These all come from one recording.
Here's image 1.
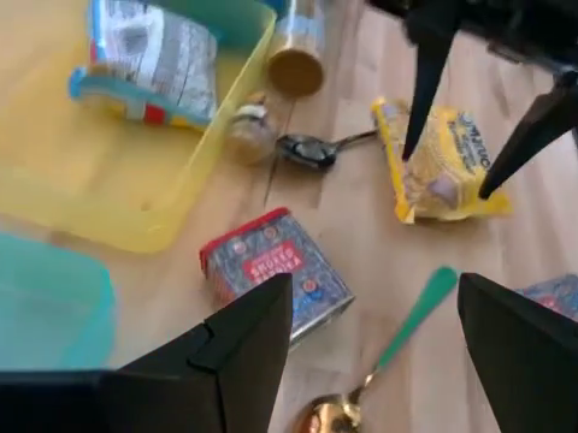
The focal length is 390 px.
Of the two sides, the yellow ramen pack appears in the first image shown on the right.
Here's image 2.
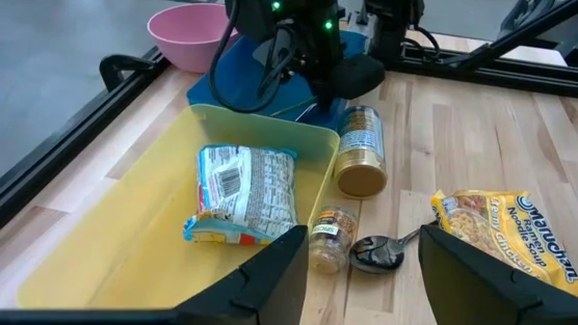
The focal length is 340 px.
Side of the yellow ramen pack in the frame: right.
